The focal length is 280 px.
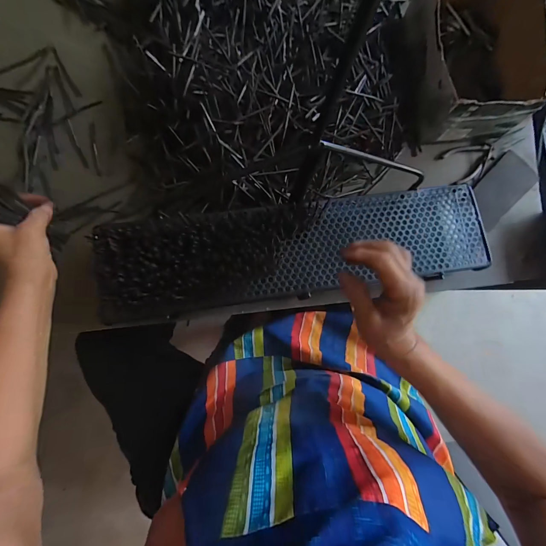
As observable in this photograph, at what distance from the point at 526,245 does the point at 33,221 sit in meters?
0.86

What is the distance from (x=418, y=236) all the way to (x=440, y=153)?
227 millimetres

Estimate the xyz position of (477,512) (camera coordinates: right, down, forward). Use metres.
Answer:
(0.184, 0.215, 0.251)

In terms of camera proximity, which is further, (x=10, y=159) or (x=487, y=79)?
(x=487, y=79)

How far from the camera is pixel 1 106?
0.48m

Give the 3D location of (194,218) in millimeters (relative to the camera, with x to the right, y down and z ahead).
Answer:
(-140, -97, 496)

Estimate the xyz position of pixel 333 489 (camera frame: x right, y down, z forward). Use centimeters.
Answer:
(4.4, 15.9, 20.6)

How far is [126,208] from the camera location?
0.50 m

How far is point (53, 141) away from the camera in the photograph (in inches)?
19.45

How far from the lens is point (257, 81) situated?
448 millimetres

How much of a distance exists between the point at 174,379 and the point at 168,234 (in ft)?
1.00

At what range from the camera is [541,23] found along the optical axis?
46.7 cm

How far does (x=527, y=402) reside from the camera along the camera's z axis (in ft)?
4.08

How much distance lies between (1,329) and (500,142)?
862 millimetres

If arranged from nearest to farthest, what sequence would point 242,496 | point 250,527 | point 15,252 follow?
point 250,527 < point 242,496 < point 15,252

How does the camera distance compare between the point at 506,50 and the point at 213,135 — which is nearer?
the point at 213,135

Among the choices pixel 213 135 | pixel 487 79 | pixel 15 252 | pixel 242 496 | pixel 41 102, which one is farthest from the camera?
pixel 487 79

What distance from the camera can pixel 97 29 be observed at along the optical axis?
0.50 metres

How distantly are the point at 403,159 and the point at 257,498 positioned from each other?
58.8 centimetres

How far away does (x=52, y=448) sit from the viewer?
2.976 feet

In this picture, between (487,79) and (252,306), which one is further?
(487,79)

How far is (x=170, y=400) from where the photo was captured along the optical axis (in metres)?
0.52

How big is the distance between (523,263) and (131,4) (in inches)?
34.88
